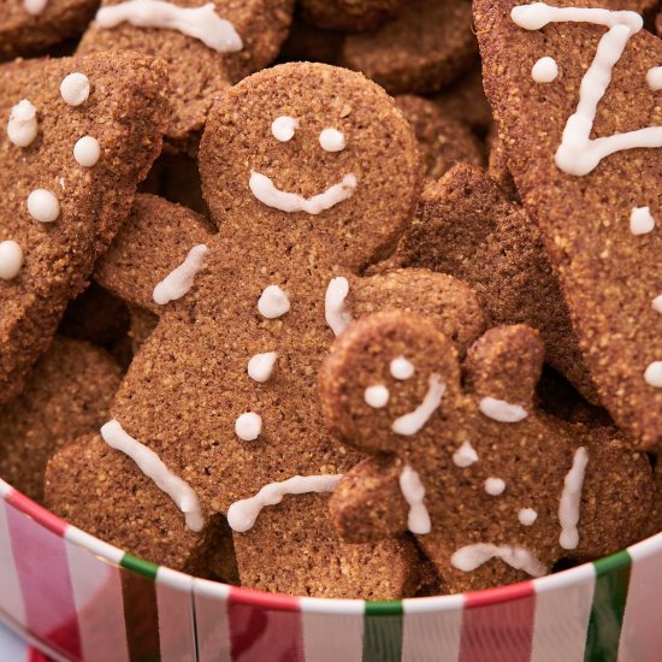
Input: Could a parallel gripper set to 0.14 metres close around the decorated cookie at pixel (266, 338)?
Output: yep
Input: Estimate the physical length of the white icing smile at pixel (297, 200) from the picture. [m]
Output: 0.019 metres
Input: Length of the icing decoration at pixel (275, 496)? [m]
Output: 0.023 metres
